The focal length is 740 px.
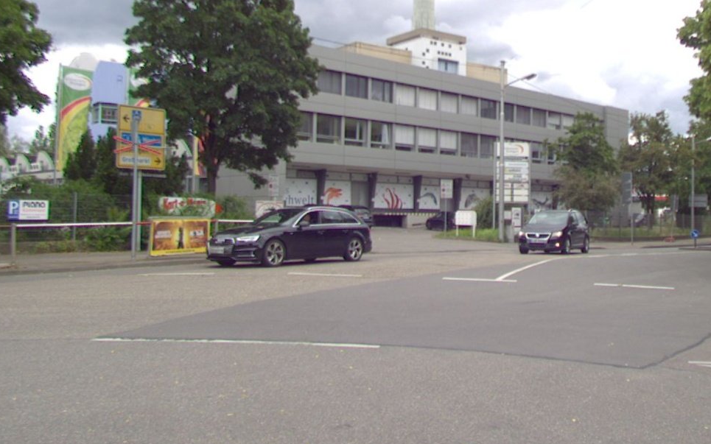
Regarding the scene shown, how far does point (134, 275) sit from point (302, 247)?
3.92 metres

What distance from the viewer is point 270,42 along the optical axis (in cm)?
2418

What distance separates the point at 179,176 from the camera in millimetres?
24868

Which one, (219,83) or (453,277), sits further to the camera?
(219,83)

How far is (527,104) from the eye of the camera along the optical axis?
2621 inches

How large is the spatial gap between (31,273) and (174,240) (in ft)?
12.1

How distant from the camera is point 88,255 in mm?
21369

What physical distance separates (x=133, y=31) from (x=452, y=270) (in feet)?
47.7

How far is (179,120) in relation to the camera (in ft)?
80.0

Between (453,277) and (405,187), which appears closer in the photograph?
(453,277)

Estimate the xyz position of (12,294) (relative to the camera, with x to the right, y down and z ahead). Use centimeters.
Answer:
(-507, 102, 1192)

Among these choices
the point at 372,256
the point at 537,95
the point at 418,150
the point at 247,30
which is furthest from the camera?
the point at 537,95

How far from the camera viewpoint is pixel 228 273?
16178 millimetres

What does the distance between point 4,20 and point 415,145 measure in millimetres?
39945

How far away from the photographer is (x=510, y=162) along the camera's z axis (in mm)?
40474

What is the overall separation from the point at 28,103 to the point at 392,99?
37869mm

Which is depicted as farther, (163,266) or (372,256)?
(372,256)

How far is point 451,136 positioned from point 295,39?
116 ft

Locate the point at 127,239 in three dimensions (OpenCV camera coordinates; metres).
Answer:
(-6.58, 0.45, 22.75)

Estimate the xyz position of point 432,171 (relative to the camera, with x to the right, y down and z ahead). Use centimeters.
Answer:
(631, -402, 5884)

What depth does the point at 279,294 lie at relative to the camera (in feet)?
39.4

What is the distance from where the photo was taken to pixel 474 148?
206ft

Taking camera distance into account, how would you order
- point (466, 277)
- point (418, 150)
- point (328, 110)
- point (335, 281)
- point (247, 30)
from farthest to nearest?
point (418, 150), point (328, 110), point (247, 30), point (466, 277), point (335, 281)
